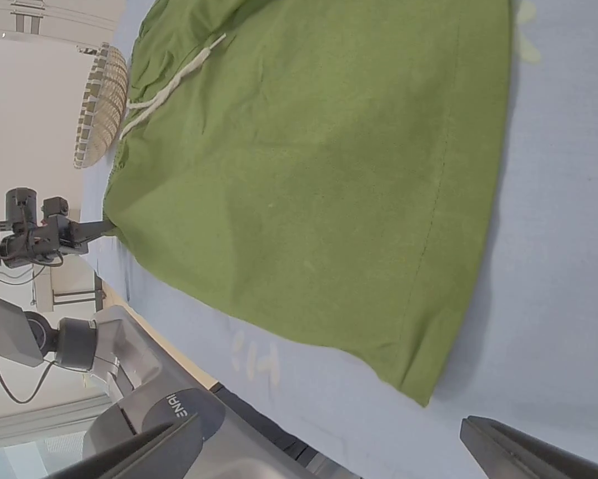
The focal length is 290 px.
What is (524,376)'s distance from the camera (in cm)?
7.3

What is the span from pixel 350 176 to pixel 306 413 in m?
0.13

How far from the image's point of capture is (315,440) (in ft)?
0.44

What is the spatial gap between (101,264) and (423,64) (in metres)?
0.70

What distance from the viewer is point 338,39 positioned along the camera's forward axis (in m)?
0.14

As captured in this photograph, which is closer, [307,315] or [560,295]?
[560,295]

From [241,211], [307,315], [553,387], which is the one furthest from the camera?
[241,211]

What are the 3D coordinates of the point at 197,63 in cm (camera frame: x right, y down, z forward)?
(-9.5, -16.4, 24.6)

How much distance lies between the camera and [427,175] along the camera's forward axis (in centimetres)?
10.6

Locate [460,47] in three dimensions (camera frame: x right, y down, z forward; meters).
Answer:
(0.063, -0.081, 0.097)

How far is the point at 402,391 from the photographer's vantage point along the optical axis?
0.343ft

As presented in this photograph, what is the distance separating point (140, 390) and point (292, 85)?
0.31 m

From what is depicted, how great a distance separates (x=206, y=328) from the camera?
0.22m

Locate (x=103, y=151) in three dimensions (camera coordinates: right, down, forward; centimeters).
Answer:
(-40.1, -18.9, 53.3)

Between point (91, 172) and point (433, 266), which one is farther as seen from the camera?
point (91, 172)

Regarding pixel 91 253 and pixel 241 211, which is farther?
pixel 91 253

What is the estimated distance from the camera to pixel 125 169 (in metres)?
0.35

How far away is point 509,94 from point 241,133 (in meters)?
0.16

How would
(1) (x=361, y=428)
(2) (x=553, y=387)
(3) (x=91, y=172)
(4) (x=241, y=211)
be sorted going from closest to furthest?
(2) (x=553, y=387), (1) (x=361, y=428), (4) (x=241, y=211), (3) (x=91, y=172)

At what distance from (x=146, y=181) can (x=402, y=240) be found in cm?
30.1

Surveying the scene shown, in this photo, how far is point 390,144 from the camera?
0.12 m

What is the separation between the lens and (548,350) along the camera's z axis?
0.07 meters

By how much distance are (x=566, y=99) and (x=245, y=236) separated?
6.84 inches
